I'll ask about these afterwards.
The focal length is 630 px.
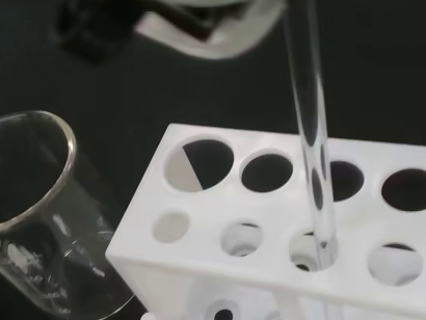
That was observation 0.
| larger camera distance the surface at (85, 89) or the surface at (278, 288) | the surface at (85, 89) |
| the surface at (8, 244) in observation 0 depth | 272 mm |
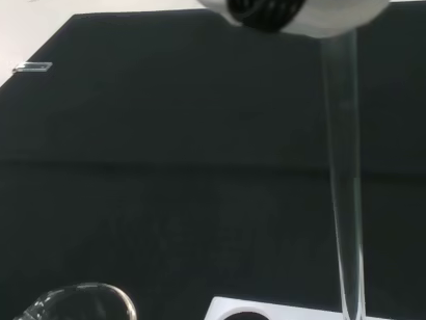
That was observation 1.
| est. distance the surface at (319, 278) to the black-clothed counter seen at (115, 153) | 264 mm |
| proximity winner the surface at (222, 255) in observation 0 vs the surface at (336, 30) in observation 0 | the surface at (222, 255) in observation 0 |
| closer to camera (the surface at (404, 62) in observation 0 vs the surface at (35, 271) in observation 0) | the surface at (35, 271) in observation 0 |
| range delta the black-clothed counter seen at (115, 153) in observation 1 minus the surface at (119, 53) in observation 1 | -176 mm |
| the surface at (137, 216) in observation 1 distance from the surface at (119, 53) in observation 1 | 321 mm |
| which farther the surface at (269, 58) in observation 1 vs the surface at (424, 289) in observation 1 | the surface at (269, 58) in observation 1 |
